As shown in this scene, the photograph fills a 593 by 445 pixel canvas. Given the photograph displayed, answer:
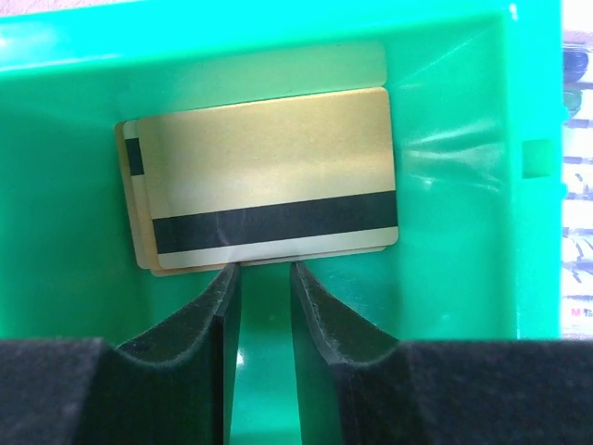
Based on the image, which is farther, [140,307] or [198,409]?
[140,307]

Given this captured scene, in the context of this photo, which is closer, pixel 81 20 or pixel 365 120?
pixel 81 20

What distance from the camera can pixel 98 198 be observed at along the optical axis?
11.9 cm

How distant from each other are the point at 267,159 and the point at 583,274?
11.9cm

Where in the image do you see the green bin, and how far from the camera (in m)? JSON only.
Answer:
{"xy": [462, 185], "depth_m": 0.092}

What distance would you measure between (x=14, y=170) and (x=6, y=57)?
0.086 feet

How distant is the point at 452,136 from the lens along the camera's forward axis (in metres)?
0.094

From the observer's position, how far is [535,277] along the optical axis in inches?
3.01

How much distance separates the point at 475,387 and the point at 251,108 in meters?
0.113

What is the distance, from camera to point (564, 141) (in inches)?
5.58

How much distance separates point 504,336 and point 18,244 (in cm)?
10.4

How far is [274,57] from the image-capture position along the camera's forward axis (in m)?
0.079

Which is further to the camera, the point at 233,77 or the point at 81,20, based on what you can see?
the point at 233,77

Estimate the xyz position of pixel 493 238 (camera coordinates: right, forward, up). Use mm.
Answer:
(39, 82, -3)

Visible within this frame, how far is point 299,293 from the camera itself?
119 millimetres

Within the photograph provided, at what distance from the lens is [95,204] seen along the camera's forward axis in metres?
0.117

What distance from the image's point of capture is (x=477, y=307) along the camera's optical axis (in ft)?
0.302

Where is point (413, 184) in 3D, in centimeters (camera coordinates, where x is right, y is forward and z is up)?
(3.5, 12.3, 1.1)
